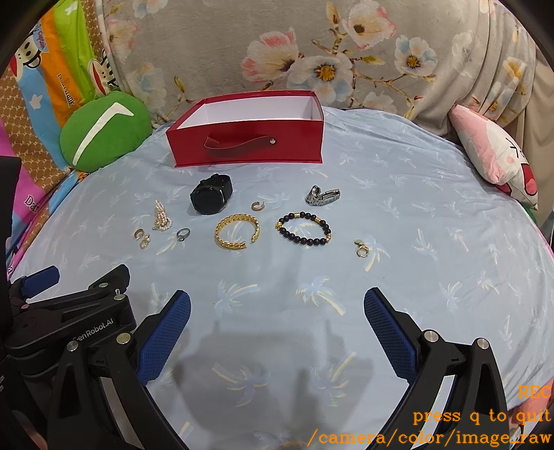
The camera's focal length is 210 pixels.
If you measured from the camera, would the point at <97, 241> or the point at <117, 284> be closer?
When the point at <97, 241> and the point at <117, 284> are compared by distance to the camera, the closer is the point at <117, 284>.
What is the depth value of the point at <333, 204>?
The camera is separated from the point at <333, 204> by 12.5 inches.
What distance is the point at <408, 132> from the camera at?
The point at <408, 132> appears at a camera distance of 21.4 inches.
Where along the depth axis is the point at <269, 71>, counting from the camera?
The z-distance from the camera to the point at <269, 71> is 20.8 inches.
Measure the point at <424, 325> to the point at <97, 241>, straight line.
Measured in 3D, the distance from the point at <424, 325> to the point at <97, 241> is 19.3 inches.
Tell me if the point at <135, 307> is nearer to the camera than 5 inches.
No
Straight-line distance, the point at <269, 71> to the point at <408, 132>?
The point at <408, 132> lies at a distance from the point at <269, 71> of about 18.8 inches.
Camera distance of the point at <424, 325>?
Measured from the camera, the point at <424, 325> is 6.9 inches away.
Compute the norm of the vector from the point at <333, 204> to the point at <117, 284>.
The straight-line distance between the point at <333, 204> and the point at <117, 284> is 11.5 inches.
